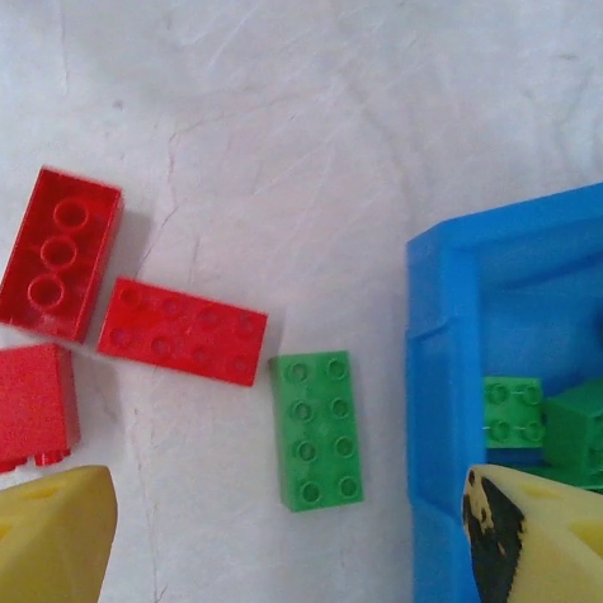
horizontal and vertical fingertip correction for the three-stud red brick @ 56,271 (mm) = left 89, then up 0
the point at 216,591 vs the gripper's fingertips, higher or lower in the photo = lower
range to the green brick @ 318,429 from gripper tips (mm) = 116
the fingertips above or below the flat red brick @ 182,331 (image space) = below
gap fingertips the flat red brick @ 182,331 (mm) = 117
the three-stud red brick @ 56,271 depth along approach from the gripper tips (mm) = 109
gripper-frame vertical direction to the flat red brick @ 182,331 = down
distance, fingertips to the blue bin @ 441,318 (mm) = 121
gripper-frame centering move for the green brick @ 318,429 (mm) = right 13, then down 65
